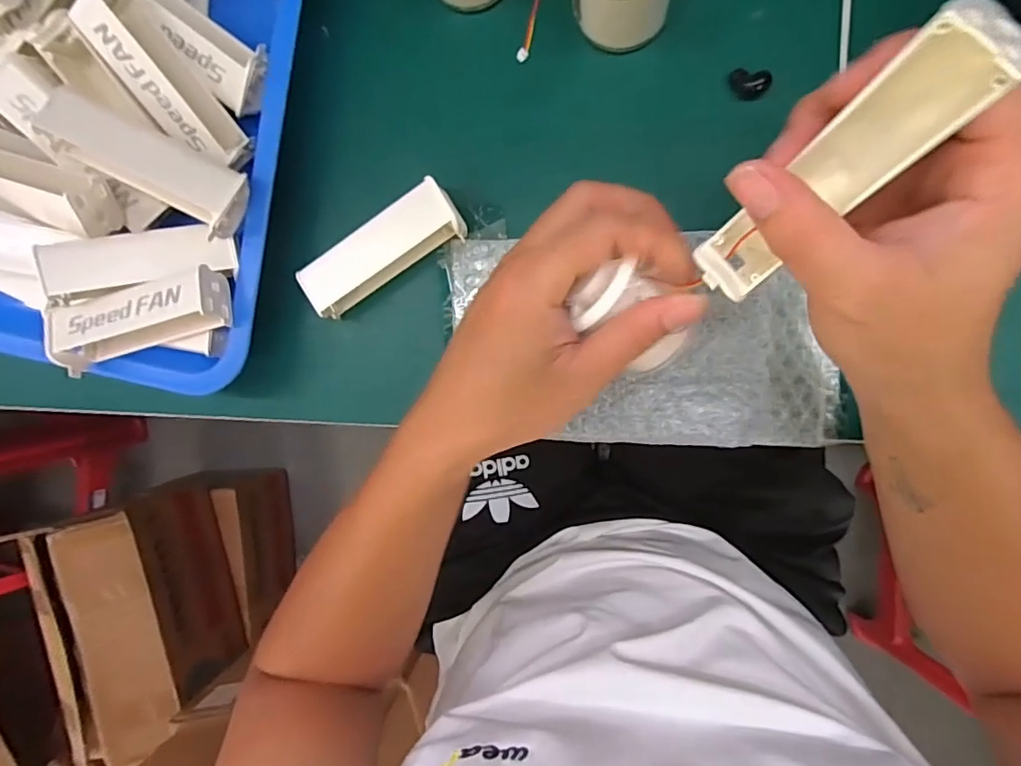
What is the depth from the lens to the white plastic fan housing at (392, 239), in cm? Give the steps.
Opposite edges: (306, 297), (453, 202)
Physical size across the line of sight ≈ 10.7 cm
Apparent size = √((453 − 306)² + (297 − 202)²) = 175 px
Focal length ≈ 540 px
Distance from the camera = focal length × physical size / apparent size = 540 × 10.7 / 175 = 33.0 cm
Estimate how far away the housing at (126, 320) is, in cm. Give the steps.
Opposite edges: (44, 347), (231, 295)
Physical size across the line of sight ≈ 11.7 cm
Apparent size = √((231 − 44)² + (347 − 295)²) = 194 px
Distance from the camera = focal length × physical size / apparent size = 540 × 11.7 / 194 = 32.6 cm
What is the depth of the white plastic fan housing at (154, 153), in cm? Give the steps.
Opposite edges: (38, 111), (244, 214)
Physical size across the line of sight ≈ 13.1 cm
Apparent size = √((244 − 38)² + (214 − 111)²) = 230 px
Distance from the camera = focal length × physical size / apparent size = 540 × 13.1 / 230 = 30.8 cm
